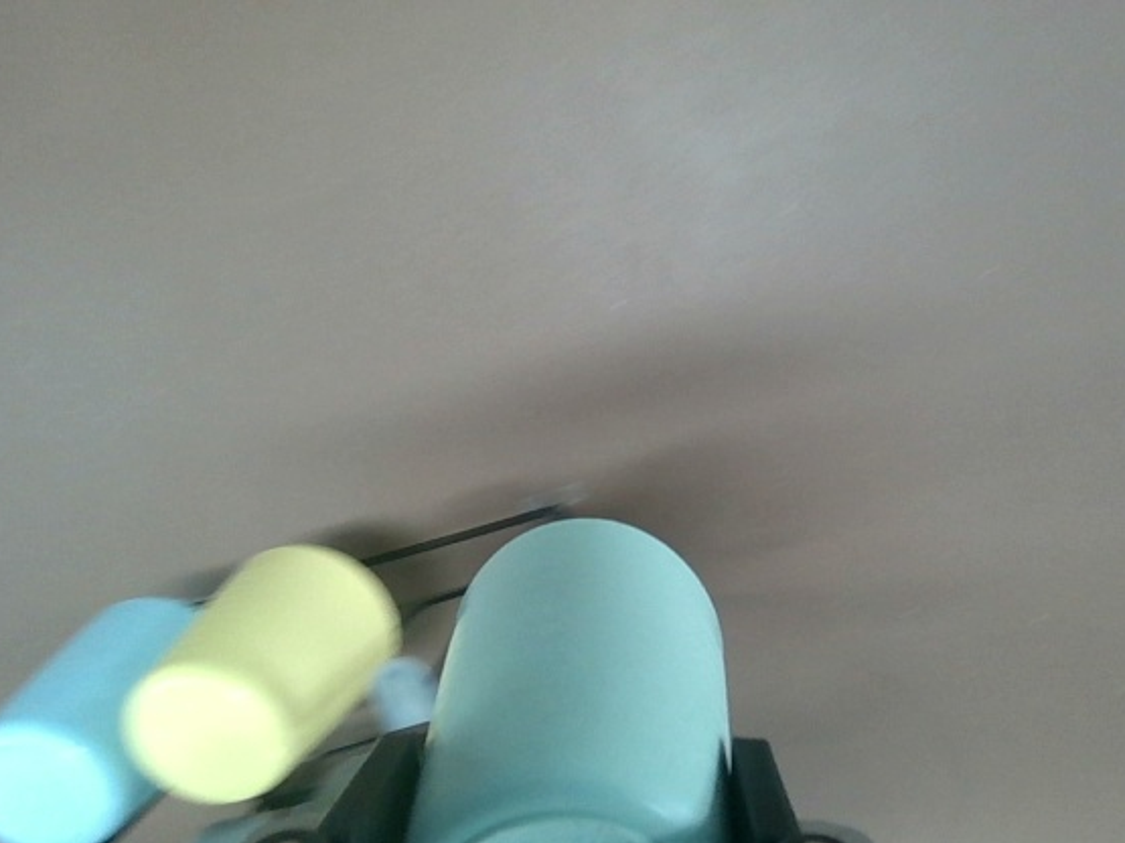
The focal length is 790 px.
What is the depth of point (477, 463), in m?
0.403
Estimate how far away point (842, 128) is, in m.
0.352
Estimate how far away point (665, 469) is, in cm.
40.0
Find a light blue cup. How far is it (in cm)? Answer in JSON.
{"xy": [570, 841], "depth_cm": 12.4}
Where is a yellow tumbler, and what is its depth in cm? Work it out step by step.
Pixel: (290, 643)
Endpoints: (196, 619), (327, 731)
Span in pixels = √((327 - 196)² + (731 - 619)²) = 172 px
Physical span ≈ 6.4 cm
Distance from the camera = focal length × physical span / span in pixels = 790 × 6.4 / 172 = 29.4 cm
